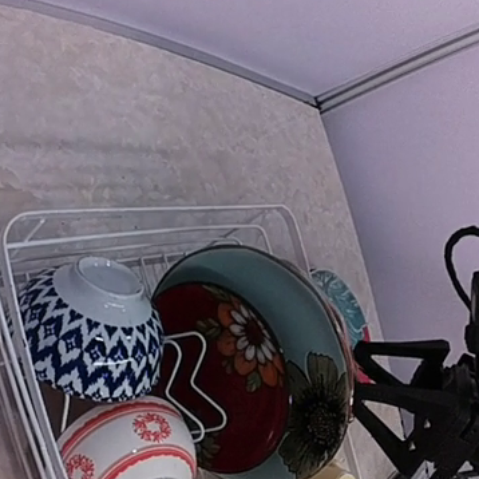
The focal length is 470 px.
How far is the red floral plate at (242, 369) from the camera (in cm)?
36.8
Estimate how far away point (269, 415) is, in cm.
33.7
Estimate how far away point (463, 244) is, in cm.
80.6
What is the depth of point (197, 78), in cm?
60.9
